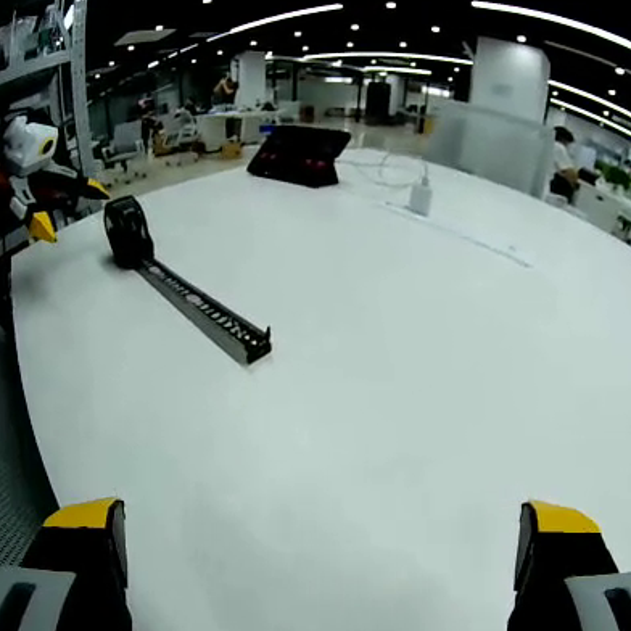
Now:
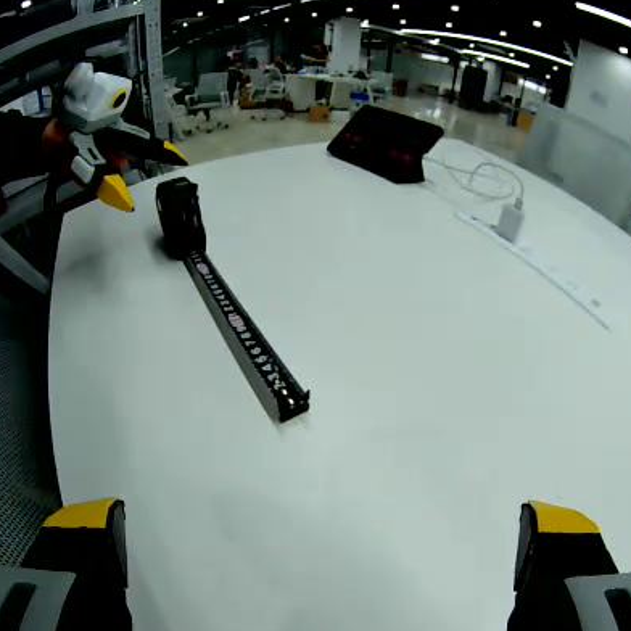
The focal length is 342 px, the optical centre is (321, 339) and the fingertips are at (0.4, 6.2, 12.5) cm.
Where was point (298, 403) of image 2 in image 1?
[261, 343]
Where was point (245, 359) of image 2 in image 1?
[207, 324]
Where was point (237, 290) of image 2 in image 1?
[188, 280]
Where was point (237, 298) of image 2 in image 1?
[190, 283]
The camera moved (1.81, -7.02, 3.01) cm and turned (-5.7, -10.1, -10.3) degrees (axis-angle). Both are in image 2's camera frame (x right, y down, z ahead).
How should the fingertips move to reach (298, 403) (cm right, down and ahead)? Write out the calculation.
In image 1: (261, 343)
Lens distortion: small
With the camera's turn undone = (261, 343) rotated by (5.7, 10.1, 10.3) degrees = (325, 304)
Parallax in y = 304 − 403 = -99 px
Pixels from centre = 304 − 339 = -35 px
Depth = (focal length × move down − pixels from centre × move ahead) / parallax = (342 × (-7.02) − (-35) × 3.01) / (-99) = (-2400.84 − (-105.35)) / (-99) = -2295.49 / (-99) = 23.2 cm
Right of the camera = (x − centre x) × depth / focal length = (298 − 321) × 23.2 / 342 = -1.6 cm
Down from the camera = (y − centre y) × depth / focal length = (403 − 339) × 23.2 / 342 = 4.3 cm
Offset = (right, down, depth) − fingertips = (-1.6, 4.3, 23.2) − (0.4, 6.2, 12.5) = (-2.0, -1.9, 10.7) cm
Would closing now pinch that exact spot? no
